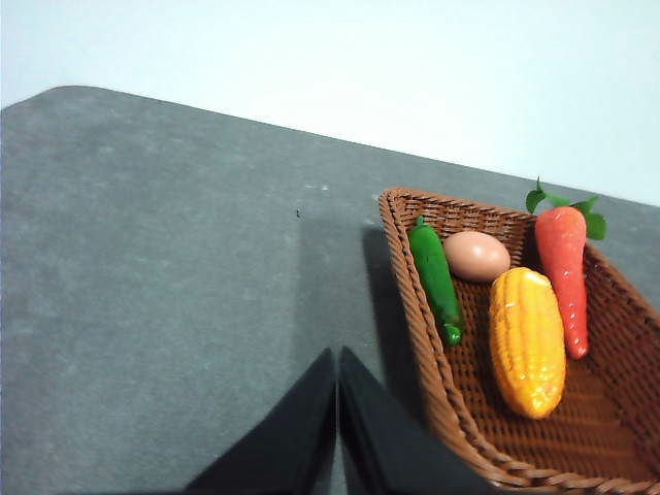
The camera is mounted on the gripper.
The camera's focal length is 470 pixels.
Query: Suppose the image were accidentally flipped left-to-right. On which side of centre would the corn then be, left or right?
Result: left
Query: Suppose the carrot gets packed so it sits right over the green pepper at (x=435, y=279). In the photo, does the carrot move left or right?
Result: left
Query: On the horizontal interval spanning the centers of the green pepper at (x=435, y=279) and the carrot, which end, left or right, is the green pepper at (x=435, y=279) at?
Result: left
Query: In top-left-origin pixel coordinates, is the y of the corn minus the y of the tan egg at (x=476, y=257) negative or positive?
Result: positive
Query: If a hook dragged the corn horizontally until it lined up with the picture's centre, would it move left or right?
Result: left
